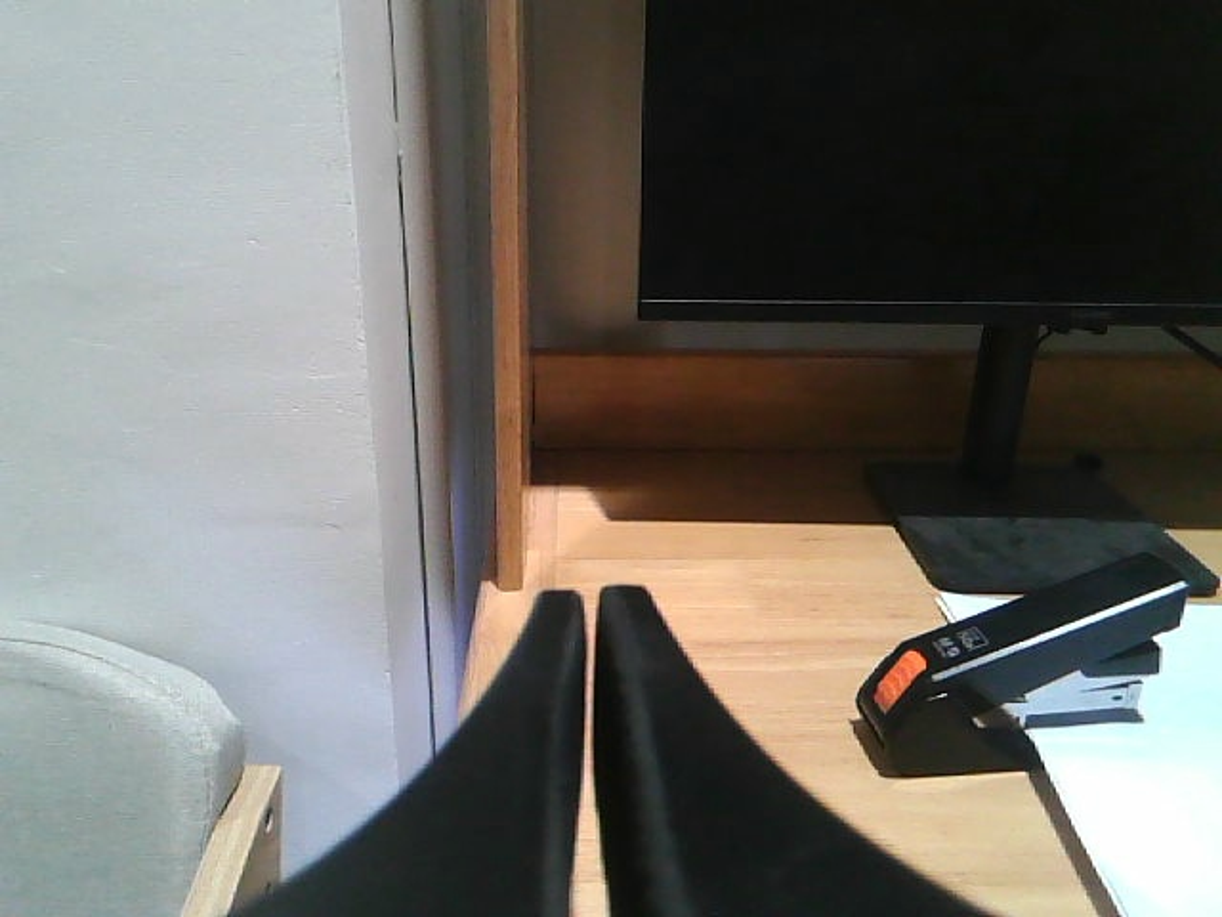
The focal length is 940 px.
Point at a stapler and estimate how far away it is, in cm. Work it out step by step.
Location: (1062, 654)
Edges: (878, 738), (1179, 624)
Span in the image = √((1179 − 878)² + (738 − 624)²) = 322 px
Real span ≈ 14.4 cm
Depth = focal length × real span ÷ span in the image = 940 × 14.4 ÷ 322 = 42.0 cm
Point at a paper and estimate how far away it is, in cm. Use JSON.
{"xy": [1138, 784], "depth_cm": 41.2}
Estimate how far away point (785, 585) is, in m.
0.578
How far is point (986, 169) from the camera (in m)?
0.534
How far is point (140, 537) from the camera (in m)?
0.545
